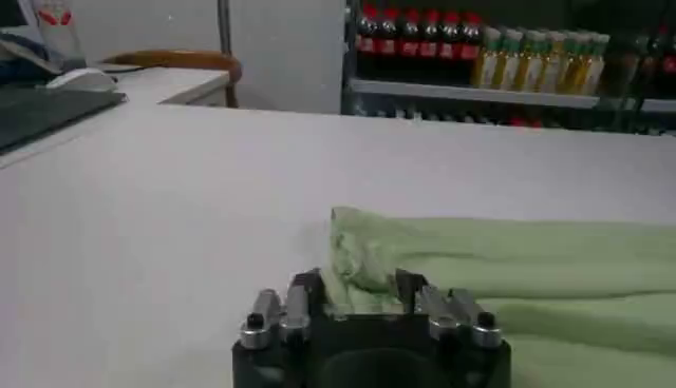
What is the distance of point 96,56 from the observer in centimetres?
184.8

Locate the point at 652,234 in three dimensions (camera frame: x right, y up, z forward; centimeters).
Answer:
(27.0, -3.1, 29.8)

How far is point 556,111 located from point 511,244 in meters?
1.460

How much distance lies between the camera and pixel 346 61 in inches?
45.02

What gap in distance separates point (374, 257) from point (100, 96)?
0.592 metres

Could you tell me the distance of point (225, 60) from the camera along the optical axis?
148.9cm

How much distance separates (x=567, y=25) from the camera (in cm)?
145.0

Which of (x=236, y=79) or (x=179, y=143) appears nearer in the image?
(x=179, y=143)

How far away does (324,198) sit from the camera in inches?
13.12

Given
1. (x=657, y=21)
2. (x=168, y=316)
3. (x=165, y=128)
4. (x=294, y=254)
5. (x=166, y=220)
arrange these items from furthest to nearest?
(x=657, y=21) > (x=165, y=128) > (x=166, y=220) > (x=294, y=254) > (x=168, y=316)

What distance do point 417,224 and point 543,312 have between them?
11.4 cm

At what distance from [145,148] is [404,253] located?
0.345 meters

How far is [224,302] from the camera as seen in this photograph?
21.1cm

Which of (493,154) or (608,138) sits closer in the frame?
(493,154)

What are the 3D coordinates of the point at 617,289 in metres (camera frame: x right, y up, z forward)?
(0.190, -0.062, 0.236)

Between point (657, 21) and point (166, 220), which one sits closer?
point (166, 220)

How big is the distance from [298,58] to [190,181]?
5.233ft

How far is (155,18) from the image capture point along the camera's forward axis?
1745 mm

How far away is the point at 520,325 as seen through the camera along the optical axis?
0.670ft

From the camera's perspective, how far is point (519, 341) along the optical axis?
7.67 inches

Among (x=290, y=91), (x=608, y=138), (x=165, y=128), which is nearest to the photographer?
(x=165, y=128)

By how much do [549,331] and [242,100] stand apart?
6.358ft

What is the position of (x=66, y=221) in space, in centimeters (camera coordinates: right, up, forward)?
(-21.8, -1.9, 27.6)
